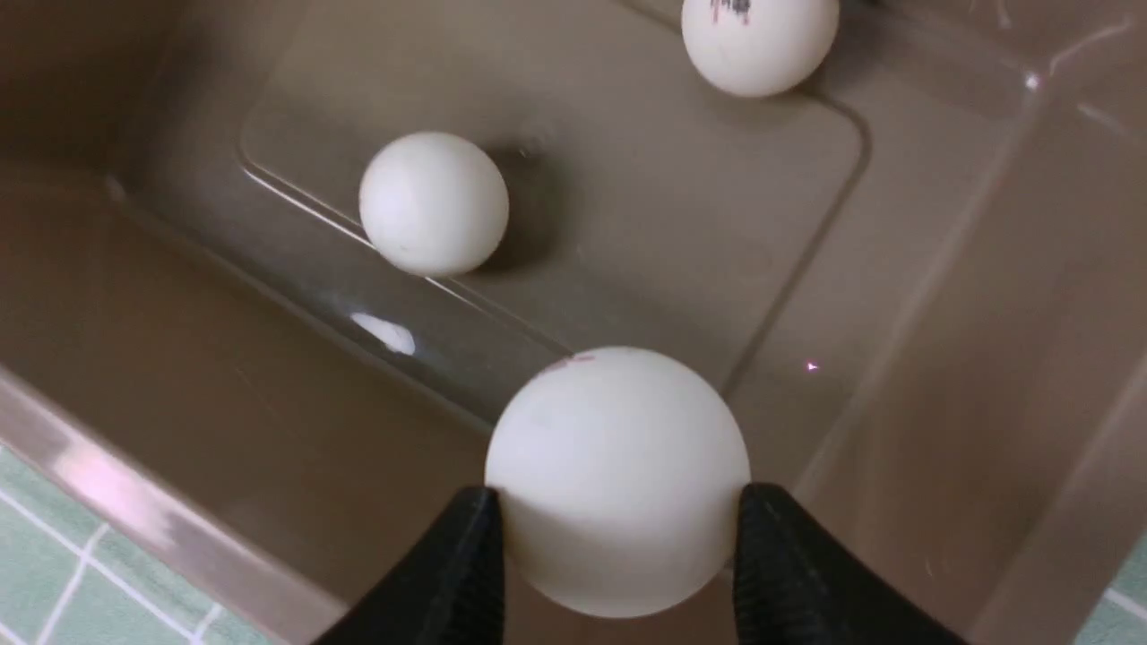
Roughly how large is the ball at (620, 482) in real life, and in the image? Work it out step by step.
Real span: about 3.8 cm
Opposite edges: (583, 353), (658, 611)
Span in pixels = sqrt((658 - 583)^2 + (611 - 353)^2) = 269 px
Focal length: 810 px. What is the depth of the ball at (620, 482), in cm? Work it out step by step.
Depth = focal length * real span / span in pixels = 810 * 3.8 / 269 = 11.4 cm
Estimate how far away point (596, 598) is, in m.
0.112
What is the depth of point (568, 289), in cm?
25.0
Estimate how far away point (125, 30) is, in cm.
25.0
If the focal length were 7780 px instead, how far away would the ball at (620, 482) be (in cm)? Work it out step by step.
Depth = focal length * real span / span in pixels = 7780 * 3.8 / 269 = 109.9 cm
